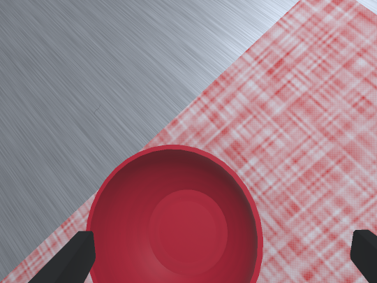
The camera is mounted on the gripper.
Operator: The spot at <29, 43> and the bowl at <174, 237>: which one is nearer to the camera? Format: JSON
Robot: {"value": "bowl at <174, 237>"}
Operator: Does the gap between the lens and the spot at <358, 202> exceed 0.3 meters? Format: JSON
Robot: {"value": false}
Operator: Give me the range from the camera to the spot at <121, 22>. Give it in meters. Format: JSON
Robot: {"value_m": 0.275}
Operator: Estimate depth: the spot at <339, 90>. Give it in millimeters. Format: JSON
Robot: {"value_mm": 204}
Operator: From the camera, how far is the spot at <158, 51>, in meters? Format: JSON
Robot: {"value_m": 0.256}
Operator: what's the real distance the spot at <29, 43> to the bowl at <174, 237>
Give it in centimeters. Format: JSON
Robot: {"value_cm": 24.6}
